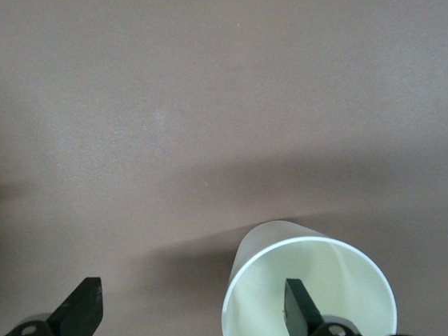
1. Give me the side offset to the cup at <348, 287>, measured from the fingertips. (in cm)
Best guess: 9 cm to the right.
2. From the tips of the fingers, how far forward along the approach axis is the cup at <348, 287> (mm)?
Close to 21 mm.
